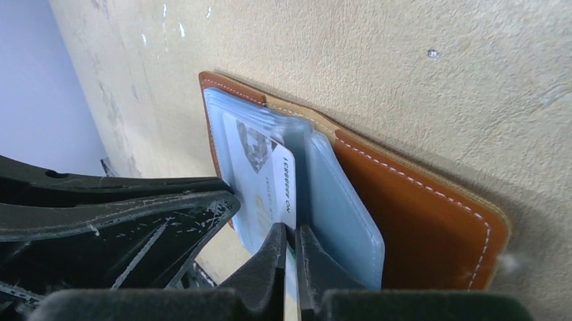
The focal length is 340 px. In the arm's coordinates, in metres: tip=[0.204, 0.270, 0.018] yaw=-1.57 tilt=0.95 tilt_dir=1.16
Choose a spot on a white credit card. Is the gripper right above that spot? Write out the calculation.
White credit card: pixel (262, 184)
Spot straight below the gripper: (311, 219)
Gap right in the image ~ -0.016 m
Gap up in the image ~ 0.016 m
Image right, in the arm's axes = (cos(yaw), sin(yaw)) = (cos(-1.57), sin(-1.57)) = (0.001, -1.000)
Image up, in the arm's axes = (-sin(yaw), cos(yaw)) = (1.000, 0.001)
Move = gap right * image right + gap up * image up = -0.016 * (0.001, -1.000) + 0.016 * (1.000, 0.001) = (0.016, 0.016) m
Target = tip + move = (0.204, 0.270) + (0.016, 0.016) = (0.220, 0.286) m
Distance to move = sqrt(0.016**2 + 0.016**2) = 0.023 m
Lined up (within 0.02 m)? 0.023 >= 0.02, so no
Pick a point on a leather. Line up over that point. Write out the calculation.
Leather: pixel (445, 229)
Spot straight below the gripper: (311, 219)
Gap right in the image ~ 0.061 m
Gap up in the image ~ 0.033 m (as if seen from straight overhead; perspective puts the point's pixel below the landing spot)
Image right, in the arm's axes = (cos(yaw), sin(yaw)) = (cos(-1.57), sin(-1.57)) = (0.001, -1.000)
Image up, in the arm's axes = (-sin(yaw), cos(yaw)) = (1.000, 0.001)
Move = gap right * image right + gap up * image up = 0.061 * (0.001, -1.000) + 0.033 * (1.000, 0.001) = (0.033, -0.061) m
Target = tip + move = (0.204, 0.270) + (0.033, -0.061) = (0.237, 0.209) m
Distance to move = sqrt(0.033**2 + (-0.061)**2) = 0.069 m
Lined up before moving (within 0.02 m)? 0.069 >= 0.02, so no
